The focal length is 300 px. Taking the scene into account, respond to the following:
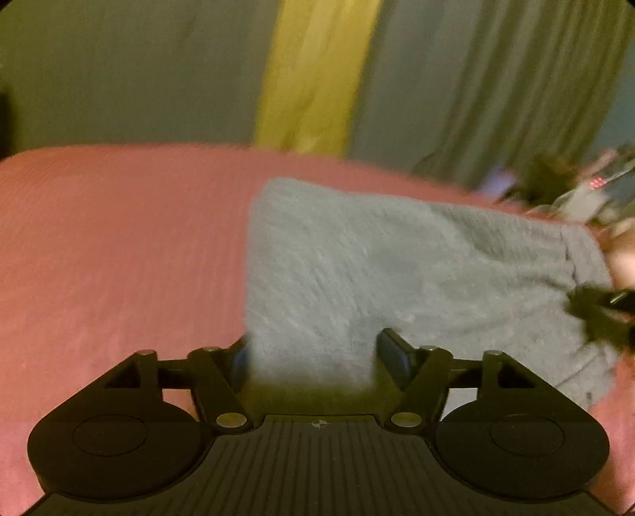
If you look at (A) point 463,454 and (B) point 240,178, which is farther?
(B) point 240,178

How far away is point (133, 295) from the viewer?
0.224 m

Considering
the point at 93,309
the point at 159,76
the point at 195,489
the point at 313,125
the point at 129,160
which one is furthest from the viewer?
the point at 313,125

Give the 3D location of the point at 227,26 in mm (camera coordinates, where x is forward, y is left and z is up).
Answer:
(713, 304, 801)

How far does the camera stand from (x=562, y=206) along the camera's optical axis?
963 mm

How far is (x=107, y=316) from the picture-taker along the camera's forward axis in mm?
205

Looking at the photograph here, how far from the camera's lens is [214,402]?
6.9 cm

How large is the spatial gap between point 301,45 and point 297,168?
0.734 m

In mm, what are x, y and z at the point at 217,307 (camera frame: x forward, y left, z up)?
(238, 85, -34)

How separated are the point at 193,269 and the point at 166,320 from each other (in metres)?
0.058

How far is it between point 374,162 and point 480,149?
53.2 cm

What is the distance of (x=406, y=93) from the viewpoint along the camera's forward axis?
3.201 feet

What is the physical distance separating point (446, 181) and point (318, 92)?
2.445 feet

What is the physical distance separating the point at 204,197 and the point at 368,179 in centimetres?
25.1

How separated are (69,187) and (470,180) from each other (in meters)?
1.520

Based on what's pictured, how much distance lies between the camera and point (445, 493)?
1.53 inches

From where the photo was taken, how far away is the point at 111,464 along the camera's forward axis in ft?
0.128

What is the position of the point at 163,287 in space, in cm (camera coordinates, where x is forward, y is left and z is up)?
(23.7, 13.7, -1.8)

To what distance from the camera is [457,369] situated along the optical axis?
8.7 cm

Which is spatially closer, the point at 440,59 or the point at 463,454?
the point at 463,454

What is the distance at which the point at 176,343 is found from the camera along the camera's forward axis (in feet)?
0.684

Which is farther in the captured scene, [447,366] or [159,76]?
[159,76]

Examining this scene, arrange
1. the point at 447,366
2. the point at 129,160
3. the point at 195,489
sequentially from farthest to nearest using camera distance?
the point at 129,160 → the point at 447,366 → the point at 195,489
